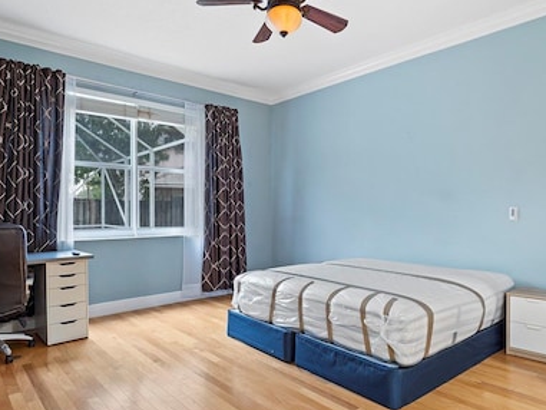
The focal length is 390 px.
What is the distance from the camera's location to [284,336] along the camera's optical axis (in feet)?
9.19

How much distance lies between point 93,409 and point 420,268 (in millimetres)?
2676

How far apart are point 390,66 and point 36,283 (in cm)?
393

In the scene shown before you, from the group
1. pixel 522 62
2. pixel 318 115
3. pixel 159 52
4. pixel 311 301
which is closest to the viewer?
pixel 311 301

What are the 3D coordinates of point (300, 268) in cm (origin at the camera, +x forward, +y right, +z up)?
(339, 24, -55)

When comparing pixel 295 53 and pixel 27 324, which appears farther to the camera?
pixel 295 53

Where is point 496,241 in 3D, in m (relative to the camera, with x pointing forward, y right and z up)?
(3.32, 1.92, -0.31)

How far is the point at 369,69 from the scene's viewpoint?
168 inches

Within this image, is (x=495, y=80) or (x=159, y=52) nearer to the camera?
(x=495, y=80)

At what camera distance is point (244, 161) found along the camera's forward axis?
17.3 ft

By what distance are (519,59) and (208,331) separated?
3.51m

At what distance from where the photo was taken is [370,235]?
4.29 m

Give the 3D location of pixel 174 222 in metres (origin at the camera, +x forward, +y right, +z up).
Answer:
(4.68, -1.18, -0.21)

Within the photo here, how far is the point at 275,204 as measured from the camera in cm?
549

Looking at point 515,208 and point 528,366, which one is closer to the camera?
point 528,366

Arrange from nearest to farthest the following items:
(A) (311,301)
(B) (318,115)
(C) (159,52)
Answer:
1. (A) (311,301)
2. (C) (159,52)
3. (B) (318,115)

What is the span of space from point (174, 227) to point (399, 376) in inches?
126

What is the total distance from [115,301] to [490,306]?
349 cm

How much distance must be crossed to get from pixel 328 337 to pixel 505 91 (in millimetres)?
2541

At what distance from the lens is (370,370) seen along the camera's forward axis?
7.37 feet

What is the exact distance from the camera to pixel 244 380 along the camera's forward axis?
251 centimetres

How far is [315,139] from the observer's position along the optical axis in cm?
491

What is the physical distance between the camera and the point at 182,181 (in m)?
4.73
